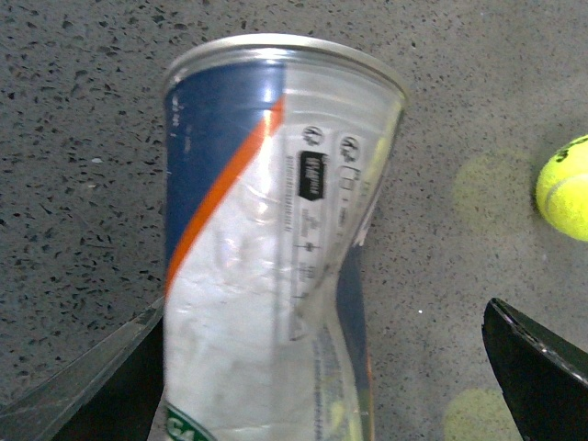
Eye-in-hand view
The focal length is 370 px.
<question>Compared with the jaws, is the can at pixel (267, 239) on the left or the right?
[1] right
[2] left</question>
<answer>2</answer>
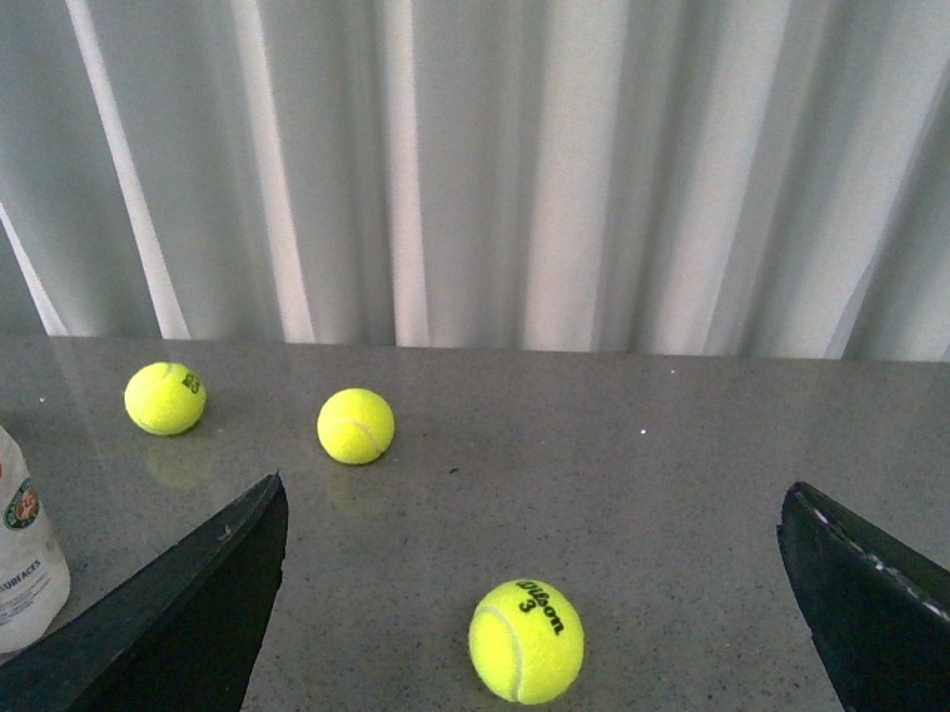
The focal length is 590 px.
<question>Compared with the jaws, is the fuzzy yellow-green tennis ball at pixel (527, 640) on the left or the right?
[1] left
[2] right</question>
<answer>2</answer>
